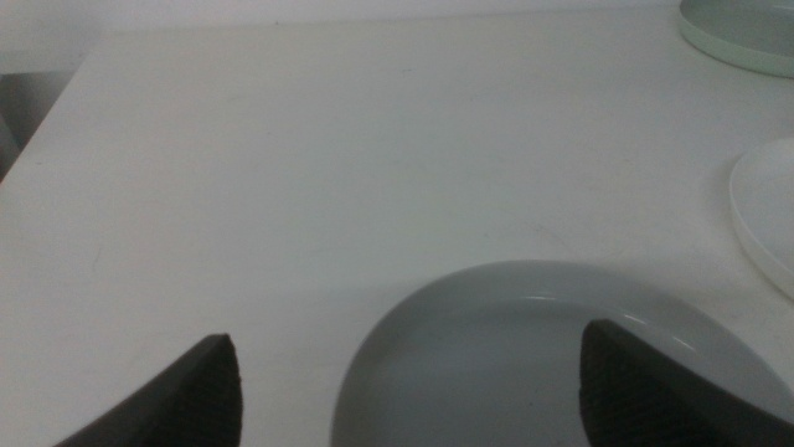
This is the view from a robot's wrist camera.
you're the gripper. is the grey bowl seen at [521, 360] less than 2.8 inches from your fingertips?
no
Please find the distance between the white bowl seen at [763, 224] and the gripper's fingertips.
11.3 inches in a straight line.
